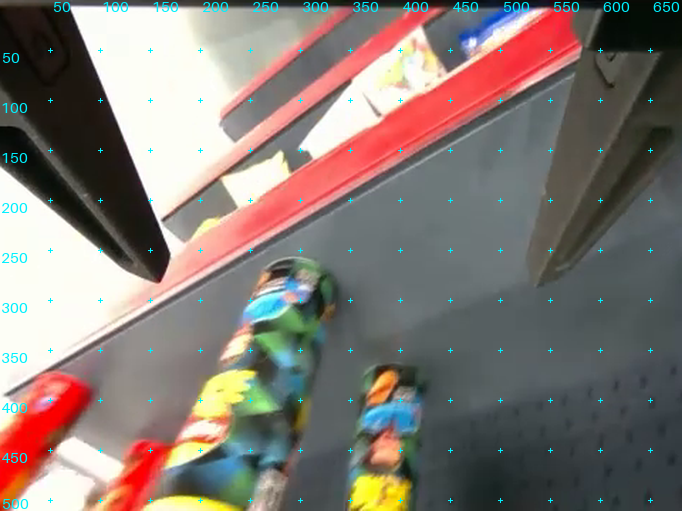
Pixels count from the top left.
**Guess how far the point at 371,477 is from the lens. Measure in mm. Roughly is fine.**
377

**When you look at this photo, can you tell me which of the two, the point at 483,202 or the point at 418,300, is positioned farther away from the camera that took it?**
point at 418,300

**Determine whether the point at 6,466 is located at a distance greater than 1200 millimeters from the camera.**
No

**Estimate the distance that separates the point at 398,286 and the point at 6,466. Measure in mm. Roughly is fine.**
458

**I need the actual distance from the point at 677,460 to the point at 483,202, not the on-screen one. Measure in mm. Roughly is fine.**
257

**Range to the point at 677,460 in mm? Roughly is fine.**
342

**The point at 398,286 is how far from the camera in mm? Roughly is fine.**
387

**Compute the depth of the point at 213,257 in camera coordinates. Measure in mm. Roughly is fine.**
420

